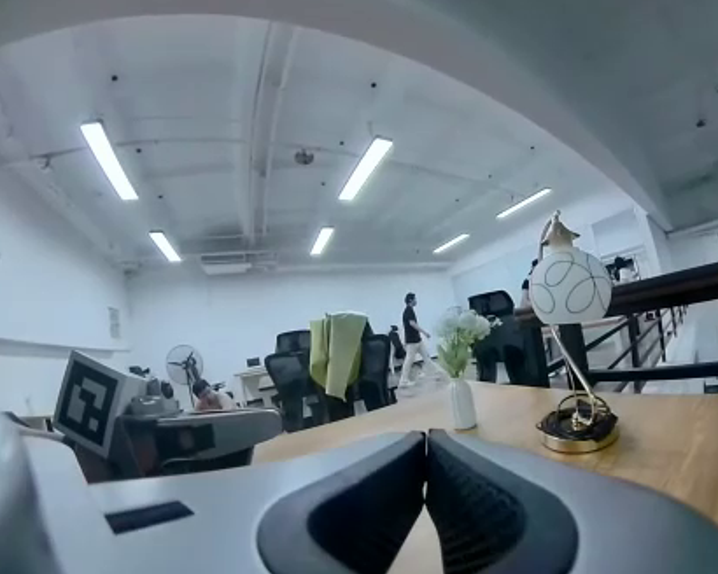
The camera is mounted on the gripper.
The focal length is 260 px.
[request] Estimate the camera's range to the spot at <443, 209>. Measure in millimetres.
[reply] ~5421 mm
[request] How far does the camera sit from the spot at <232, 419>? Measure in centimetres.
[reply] ~20.0 cm
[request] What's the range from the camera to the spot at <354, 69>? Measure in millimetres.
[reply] ~2421 mm
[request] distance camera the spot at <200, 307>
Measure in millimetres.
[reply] ~5251 mm
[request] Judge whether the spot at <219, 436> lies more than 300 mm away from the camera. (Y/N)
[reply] N
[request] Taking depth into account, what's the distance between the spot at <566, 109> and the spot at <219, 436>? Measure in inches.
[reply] ~80.8 in
